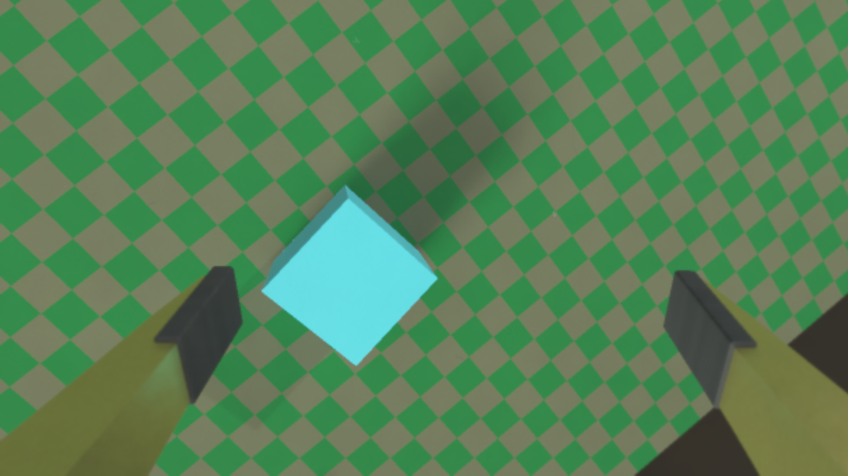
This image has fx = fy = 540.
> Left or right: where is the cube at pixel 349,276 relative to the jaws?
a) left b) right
a
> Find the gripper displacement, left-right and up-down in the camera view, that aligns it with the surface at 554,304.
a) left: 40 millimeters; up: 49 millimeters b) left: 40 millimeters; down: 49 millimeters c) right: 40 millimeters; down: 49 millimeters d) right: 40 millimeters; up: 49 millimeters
c
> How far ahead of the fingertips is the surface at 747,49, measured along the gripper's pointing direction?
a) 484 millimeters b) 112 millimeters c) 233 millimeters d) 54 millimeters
b
